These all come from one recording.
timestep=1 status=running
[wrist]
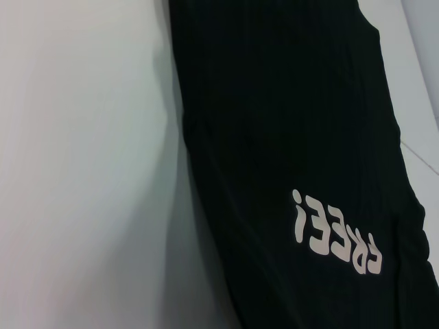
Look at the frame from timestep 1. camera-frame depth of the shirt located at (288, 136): 39 cm
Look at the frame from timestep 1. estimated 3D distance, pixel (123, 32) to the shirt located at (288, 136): 19 cm
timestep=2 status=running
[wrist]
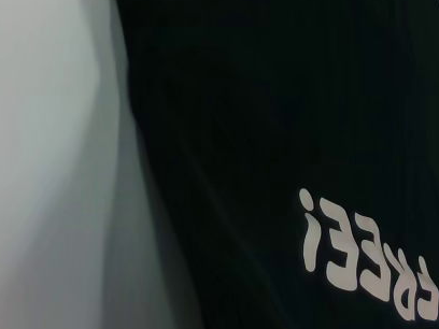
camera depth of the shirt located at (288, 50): 41 cm
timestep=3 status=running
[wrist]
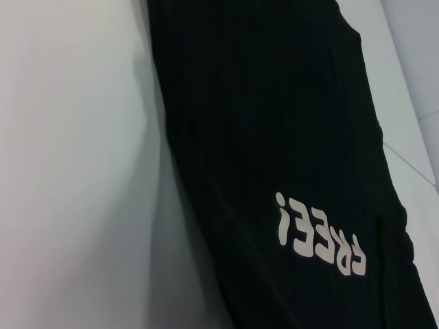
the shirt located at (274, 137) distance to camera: 40 cm
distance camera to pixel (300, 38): 54 cm
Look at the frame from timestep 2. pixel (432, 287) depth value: 47 cm
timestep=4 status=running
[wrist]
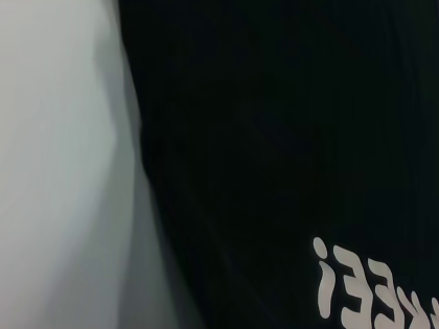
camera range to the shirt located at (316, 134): 42 cm
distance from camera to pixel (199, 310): 27 cm
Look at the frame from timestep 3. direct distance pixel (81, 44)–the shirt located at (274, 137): 21 cm
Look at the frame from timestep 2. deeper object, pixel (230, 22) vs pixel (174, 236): pixel (230, 22)
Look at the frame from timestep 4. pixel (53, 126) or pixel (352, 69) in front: pixel (53, 126)
